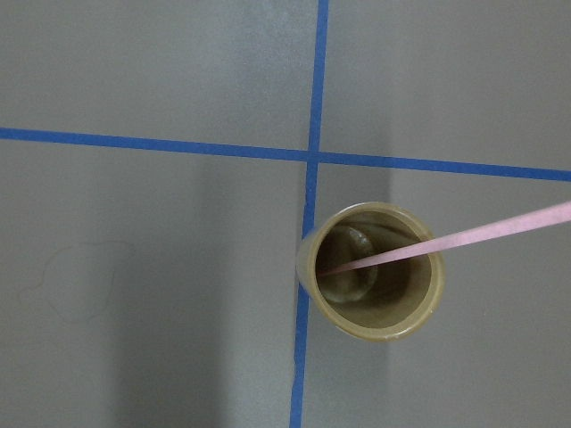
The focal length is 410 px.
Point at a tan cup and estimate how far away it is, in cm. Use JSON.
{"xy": [384, 302], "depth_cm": 30.9}
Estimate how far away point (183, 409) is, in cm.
35.7
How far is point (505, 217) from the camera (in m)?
0.38
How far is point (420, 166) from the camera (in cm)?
38.1
